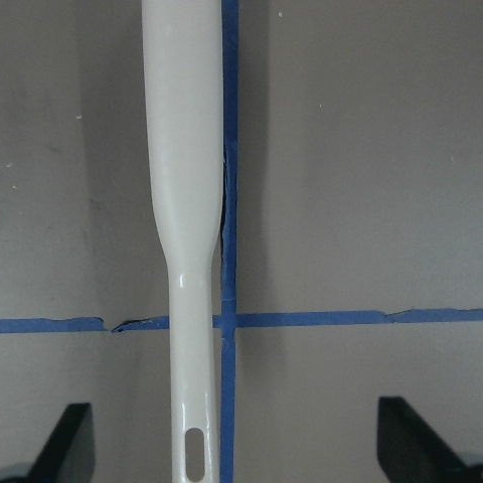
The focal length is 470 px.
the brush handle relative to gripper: 20 mm to the left, 153 mm up and 81 mm forward.
